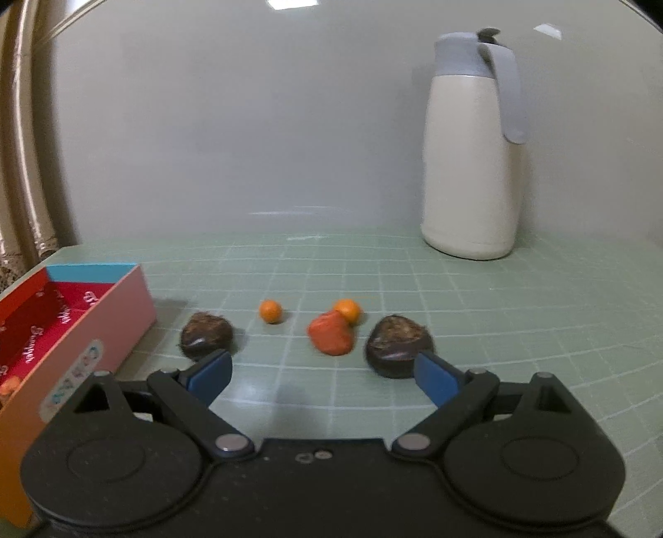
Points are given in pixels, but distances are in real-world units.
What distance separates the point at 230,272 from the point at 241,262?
23mm

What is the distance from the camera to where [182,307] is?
0.273 meters

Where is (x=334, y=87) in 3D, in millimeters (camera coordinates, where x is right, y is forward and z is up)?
(12, 370, 271)

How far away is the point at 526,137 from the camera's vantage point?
211mm

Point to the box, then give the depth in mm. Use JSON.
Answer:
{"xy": [104, 331], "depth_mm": 180}

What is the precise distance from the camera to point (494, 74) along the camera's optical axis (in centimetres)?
20.2

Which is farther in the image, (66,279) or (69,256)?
(69,256)

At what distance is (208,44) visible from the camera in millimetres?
346

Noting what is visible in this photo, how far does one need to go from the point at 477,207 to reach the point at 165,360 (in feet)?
1.082

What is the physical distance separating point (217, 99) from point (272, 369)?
0.409m

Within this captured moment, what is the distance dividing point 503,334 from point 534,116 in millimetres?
359

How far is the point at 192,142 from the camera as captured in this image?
0.426 meters

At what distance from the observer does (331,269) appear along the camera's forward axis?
325 millimetres

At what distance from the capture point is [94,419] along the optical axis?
0.173ft

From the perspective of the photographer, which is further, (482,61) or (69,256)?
(69,256)

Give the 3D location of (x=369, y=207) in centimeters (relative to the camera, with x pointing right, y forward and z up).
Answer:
(6.5, 44.7, 11.0)

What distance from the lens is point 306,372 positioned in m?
0.198

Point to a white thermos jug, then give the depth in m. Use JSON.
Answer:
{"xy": [473, 157], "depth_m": 0.272}
